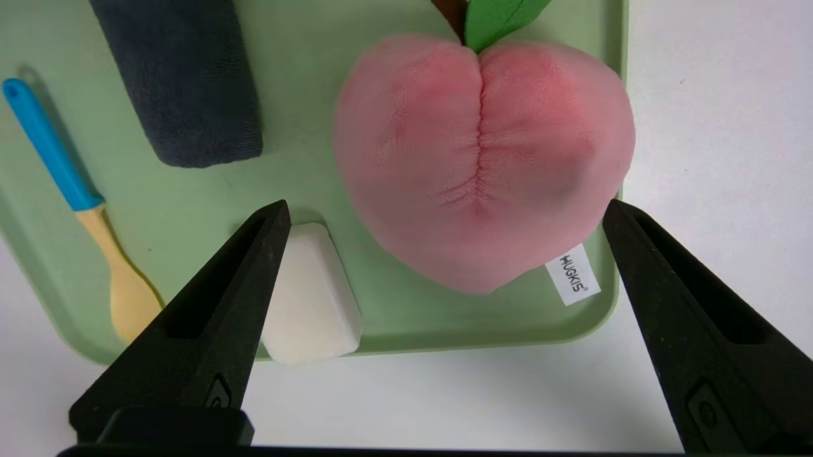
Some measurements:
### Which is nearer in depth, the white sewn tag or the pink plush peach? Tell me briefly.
The pink plush peach, it seems.

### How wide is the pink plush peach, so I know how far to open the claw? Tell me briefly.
roughly 11.5 cm

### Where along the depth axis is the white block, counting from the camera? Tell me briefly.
Roughly 24.9 cm.

